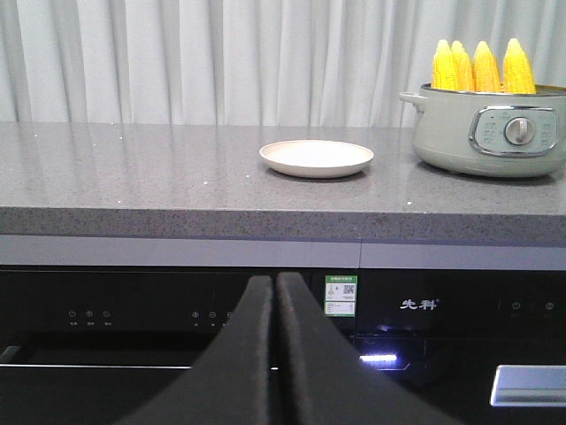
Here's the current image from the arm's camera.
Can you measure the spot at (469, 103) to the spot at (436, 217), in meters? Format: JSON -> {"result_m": 0.209}
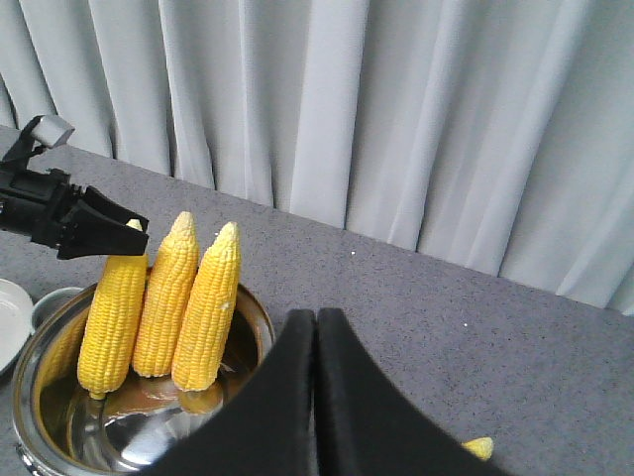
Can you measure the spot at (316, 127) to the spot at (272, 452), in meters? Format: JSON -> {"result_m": 0.676}
